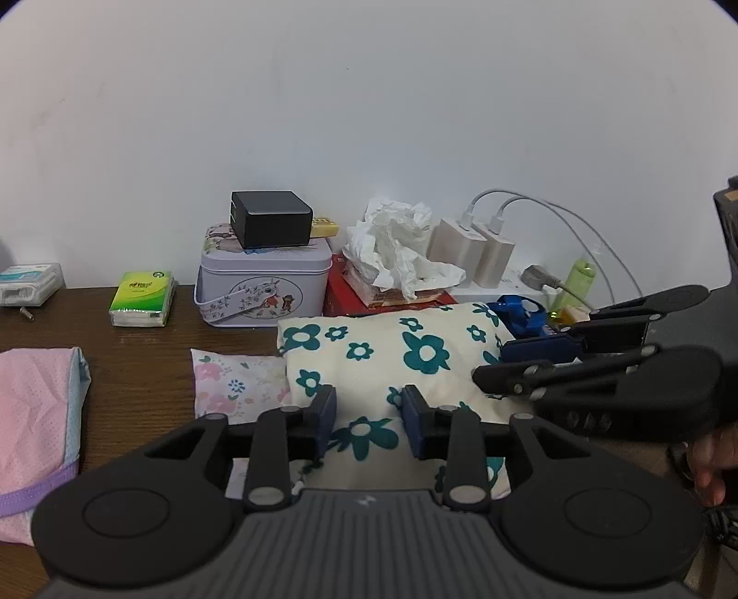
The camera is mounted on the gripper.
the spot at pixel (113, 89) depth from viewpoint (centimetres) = 16.8
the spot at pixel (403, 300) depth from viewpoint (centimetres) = 26.3
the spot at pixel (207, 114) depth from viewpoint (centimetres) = 21.6
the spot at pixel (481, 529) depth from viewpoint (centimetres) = 5.2
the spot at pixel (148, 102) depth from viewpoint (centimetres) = 18.9
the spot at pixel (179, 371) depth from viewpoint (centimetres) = 20.3
